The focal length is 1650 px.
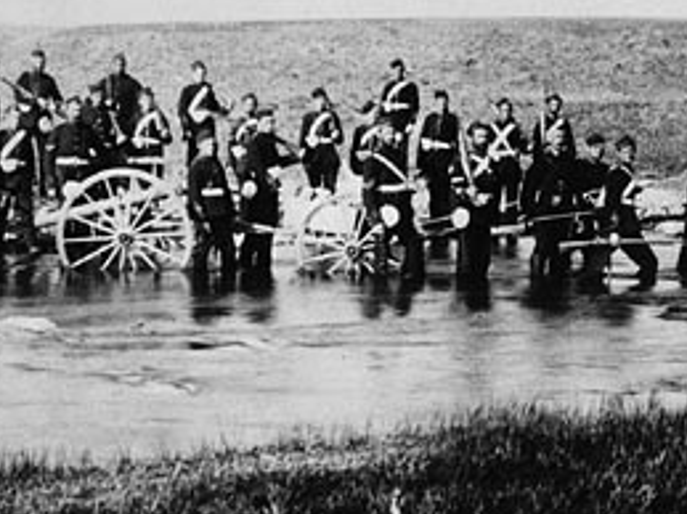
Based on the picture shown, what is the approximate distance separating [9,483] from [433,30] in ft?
175

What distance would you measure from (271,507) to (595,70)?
46.0 meters

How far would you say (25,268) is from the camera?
18.8 m

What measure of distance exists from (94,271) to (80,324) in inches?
160

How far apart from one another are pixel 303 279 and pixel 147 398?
24.3ft

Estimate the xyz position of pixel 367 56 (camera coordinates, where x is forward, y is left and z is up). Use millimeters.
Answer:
(53497, -760, 6471)

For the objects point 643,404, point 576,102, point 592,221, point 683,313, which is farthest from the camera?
point 576,102

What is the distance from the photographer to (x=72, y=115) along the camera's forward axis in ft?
65.1

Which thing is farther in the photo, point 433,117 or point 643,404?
point 433,117

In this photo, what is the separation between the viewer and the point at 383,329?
14669 mm

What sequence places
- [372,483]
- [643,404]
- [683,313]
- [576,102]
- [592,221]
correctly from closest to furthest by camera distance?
[372,483], [643,404], [683,313], [592,221], [576,102]

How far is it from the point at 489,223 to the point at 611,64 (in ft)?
117

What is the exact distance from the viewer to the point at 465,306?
16.5 meters

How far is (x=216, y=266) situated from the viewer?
1958 cm

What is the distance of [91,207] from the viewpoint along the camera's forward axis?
60.8ft

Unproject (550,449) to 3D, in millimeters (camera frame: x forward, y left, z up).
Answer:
(9220, -1124, -1052)

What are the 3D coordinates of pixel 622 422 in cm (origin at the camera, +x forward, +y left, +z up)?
(975, -160, -95)

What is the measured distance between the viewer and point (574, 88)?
4976 cm

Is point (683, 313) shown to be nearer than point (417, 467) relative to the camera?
No

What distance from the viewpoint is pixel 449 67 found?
5217 centimetres

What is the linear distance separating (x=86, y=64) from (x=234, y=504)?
45.8 meters

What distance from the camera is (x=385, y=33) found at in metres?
58.7

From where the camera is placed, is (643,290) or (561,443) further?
(643,290)
